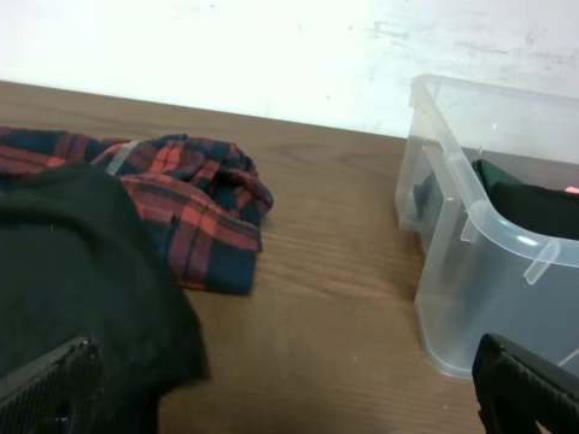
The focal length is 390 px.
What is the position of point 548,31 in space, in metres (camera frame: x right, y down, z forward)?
(0.339, -0.243, 0.517)

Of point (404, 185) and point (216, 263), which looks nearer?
point (216, 263)

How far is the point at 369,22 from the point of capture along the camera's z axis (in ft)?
1.724

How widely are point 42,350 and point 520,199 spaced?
0.315m

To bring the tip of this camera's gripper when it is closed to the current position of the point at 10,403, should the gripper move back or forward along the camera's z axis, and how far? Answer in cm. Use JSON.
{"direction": "back", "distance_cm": 2.7}

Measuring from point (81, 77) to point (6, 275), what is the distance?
1.574ft

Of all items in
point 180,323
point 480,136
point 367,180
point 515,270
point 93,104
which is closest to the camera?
point 515,270

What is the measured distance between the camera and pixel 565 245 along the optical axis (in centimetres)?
19.5

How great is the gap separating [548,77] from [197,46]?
1.629 feet

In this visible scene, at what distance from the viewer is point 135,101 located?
0.602 meters

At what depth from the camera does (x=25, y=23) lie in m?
0.558

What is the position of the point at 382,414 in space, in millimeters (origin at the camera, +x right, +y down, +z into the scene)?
(60, 126, 250)

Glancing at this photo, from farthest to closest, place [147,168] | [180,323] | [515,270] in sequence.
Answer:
[147,168] → [180,323] → [515,270]

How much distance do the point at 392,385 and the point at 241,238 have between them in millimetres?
156

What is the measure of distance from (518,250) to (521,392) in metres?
0.142

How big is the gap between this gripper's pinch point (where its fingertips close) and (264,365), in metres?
0.184

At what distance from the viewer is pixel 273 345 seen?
0.280m

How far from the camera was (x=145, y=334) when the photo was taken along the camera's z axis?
223 mm

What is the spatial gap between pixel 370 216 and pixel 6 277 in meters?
0.327

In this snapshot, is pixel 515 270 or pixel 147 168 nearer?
pixel 515 270

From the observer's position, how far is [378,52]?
1.794ft

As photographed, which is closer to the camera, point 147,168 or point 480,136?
point 147,168

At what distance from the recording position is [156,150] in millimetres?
367

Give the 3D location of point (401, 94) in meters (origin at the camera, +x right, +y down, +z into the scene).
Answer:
(0.163, -0.180, 0.579)

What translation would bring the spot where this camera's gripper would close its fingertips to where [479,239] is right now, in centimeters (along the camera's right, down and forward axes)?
(10.6, -2.2, 11.9)

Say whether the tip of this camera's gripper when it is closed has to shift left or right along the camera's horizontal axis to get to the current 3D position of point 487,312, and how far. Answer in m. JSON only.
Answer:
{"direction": "right", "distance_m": 0.120}

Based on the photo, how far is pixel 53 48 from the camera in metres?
0.575
